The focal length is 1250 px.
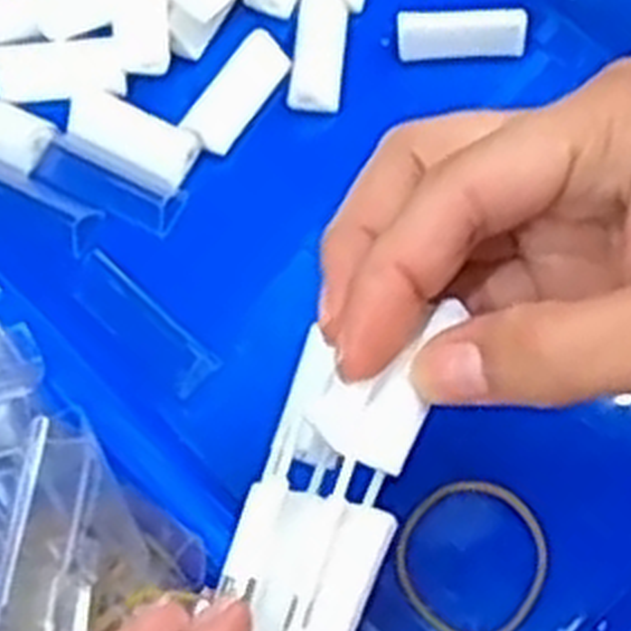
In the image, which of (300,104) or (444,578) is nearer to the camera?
(444,578)

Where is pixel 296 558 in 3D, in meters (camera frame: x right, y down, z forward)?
(-0.004, 0.058, 0.300)

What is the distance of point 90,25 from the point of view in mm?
444

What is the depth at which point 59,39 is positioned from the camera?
447 millimetres

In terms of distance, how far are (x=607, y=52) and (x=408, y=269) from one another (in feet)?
0.667

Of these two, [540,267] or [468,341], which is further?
[540,267]

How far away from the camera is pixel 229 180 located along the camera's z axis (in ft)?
1.444

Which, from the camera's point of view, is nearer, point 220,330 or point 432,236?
point 432,236

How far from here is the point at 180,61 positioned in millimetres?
457

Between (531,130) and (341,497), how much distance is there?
0.099 meters

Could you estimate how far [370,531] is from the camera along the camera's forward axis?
0.300m

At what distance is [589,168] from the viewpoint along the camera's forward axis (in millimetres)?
288

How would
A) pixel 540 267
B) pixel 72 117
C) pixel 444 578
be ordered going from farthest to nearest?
pixel 72 117, pixel 444 578, pixel 540 267

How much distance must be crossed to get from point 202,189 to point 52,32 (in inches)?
3.10

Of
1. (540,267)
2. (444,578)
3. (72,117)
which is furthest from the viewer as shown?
(72,117)

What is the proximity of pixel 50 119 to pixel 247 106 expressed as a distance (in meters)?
0.069

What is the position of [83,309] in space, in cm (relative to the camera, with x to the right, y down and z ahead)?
(-7.7, -0.2, 41.8)

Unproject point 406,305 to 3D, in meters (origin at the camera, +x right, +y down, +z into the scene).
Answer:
(0.021, -0.002, 0.290)

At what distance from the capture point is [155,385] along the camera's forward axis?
0.406 m

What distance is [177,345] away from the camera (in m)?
0.412

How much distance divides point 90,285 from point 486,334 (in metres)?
0.177

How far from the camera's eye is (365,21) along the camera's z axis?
46.5cm
